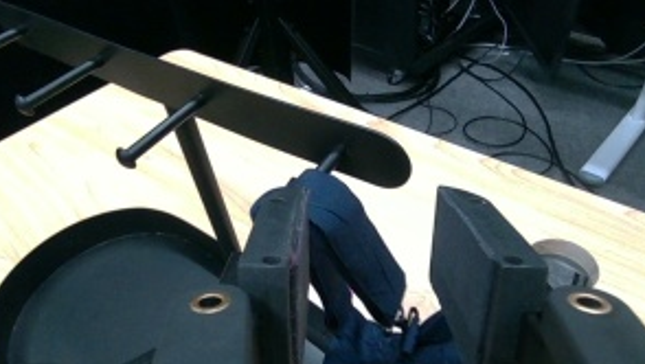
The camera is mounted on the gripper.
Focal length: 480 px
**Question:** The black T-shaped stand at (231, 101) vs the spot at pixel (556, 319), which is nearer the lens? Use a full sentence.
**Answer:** Looking at the black T-shaped stand at (231, 101) and the spot at pixel (556, 319), the camera sits closer to the spot at pixel (556, 319).

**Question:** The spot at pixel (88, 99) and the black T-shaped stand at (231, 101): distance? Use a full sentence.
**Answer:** The distance from the spot at pixel (88, 99) to the black T-shaped stand at (231, 101) is 1.6 feet.

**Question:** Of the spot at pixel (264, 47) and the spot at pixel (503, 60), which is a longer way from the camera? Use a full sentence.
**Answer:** Between the spot at pixel (264, 47) and the spot at pixel (503, 60), the greater distance from the camera belongs to the spot at pixel (503, 60).

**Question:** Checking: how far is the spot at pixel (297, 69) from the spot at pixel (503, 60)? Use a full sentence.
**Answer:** The estimated distance from the spot at pixel (503, 60) to the spot at pixel (297, 69) is 2.6 feet.

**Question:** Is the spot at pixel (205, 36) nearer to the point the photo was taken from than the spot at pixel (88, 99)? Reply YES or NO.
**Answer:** NO

